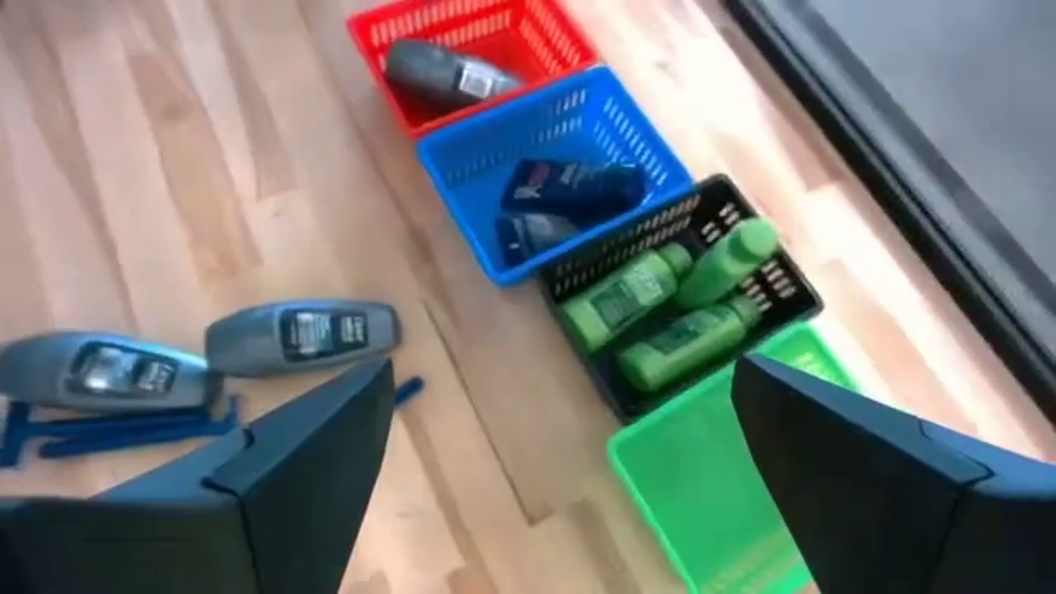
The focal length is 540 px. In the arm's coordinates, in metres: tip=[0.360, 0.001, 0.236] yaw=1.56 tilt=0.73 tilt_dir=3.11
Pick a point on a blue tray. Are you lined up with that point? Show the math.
Blue tray: at (636, 134)
Where the gripper would land if lowered straight down: (536, 470)
Gap right in the picture ≈ 0.072 m
Gap up in the picture ≈ 0.226 m
Picture right, in the arm's axes = (cos(yaw), sin(yaw)) = (cos(1.56), sin(1.56)) = (0.011, 1.000)
Picture up, in the arm's axes = (-sin(yaw), cos(yaw)) = (-1.000, 0.011)
Move = gap right × picture right + gap up × picture up = 0.072 × (0.011, 1.000) + 0.226 × (-1.000, 0.011) = (-0.225, 0.074) m
Goal = tip + move = (0.360, 0.001) + (-0.225, 0.074) = (0.135, 0.075) m
Distance to move = √((-0.225)² + 0.074²) = 0.237 m
Lined up (within 0.02 m)? 0.237 ≥ 0.02, so no
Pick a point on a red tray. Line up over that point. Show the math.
Red tray: at (494, 25)
Where the gripper would land if lowered straight down: (536, 470)
Gap right in the picture ≈ -0.034 m
Gap up in the picture ≈ 0.353 m
Picture right, in the arm's axes = (cos(yaw), sin(yaw)) = (cos(1.56), sin(1.56)) = (0.011, 1.000)
Picture up, in the arm's axes = (-sin(yaw), cos(yaw)) = (-1.000, 0.011)
Move = gap right × picture right + gap up × picture up = -0.034 × (0.011, 1.000) + 0.353 × (-1.000, 0.011) = (-0.353, -0.030) m
Goal = tip + move = (0.360, 0.001) + (-0.353, -0.030) = (0.007, -0.029) m
Distance to move = √((-0.353)² + (-0.030)²) = 0.354 m
Lined up before the move (within 0.02 m)? 0.354 ≥ 0.02, so no
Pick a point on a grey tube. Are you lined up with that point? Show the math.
Grey tube: at (439, 70)
Where the gripper would land if lowered straight down: (536, 470)
Gap right in the picture ≈ -0.070 m
Gap up in the picture ≈ 0.274 m
Picture right, in the arm's axes = (cos(yaw), sin(yaw)) = (cos(1.56), sin(1.56)) = (0.011, 1.000)
Picture up, in the arm's axes = (-sin(yaw), cos(yaw)) = (-1.000, 0.011)
Move = gap right × picture right + gap up × picture up = -0.070 × (0.011, 1.000) + 0.274 × (-1.000, 0.011) = (-0.275, -0.067) m
Goal = tip + move = (0.360, 0.001) + (-0.275, -0.067) = (0.085, -0.066) m
Distance to move = √((-0.275)² + (-0.067)²) = 0.283 m
Lined up (within 0.02 m)? 0.283 ≥ 0.02, so no
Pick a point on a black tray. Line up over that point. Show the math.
Black tray: at (768, 289)
Where the gripper would land if lowered straight down: (536, 470)
Gap right in the picture ≈ 0.159 m
Gap up in the picture ≈ 0.117 m
Picture right, in the arm's axes = (cos(yaw), sin(yaw)) = (cos(1.56), sin(1.56)) = (0.011, 1.000)
Picture up, in the arm's axes = (-sin(yaw), cos(yaw)) = (-1.000, 0.011)
Move = gap right × picture right + gap up × picture up = 0.159 × (0.011, 1.000) + 0.117 × (-1.000, 0.011) = (-0.115, 0.160) m
Goal = tip + move = (0.360, 0.001) + (-0.115, 0.160) = (0.245, 0.161) m
Distance to move = √((-0.115)² + 0.160²) = 0.197 m
Lined up before the move (within 0.02 m)? 0.197 ≥ 0.02, so no
